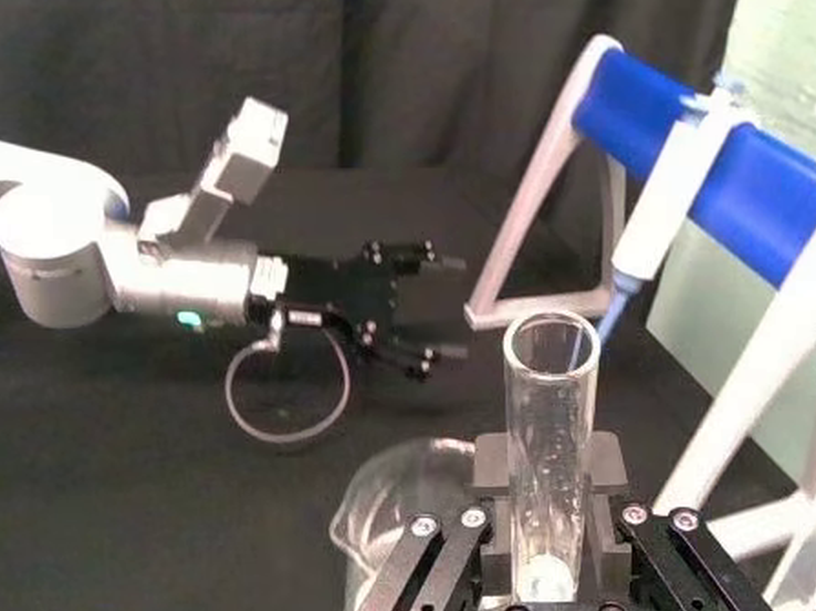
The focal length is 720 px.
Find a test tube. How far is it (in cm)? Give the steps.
Position in the image: (552, 349)
Endpoints: (510, 456), (588, 456)
Size in pixels = 588 - 510 = 78 px
Actual size: about 1.5 cm
Distance from the camera = focal length * actual size / size in pixels = 720 * 1.5 / 78 = 13.8 cm
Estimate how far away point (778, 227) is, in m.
0.41
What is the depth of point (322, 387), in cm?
56.6
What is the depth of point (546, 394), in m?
0.12
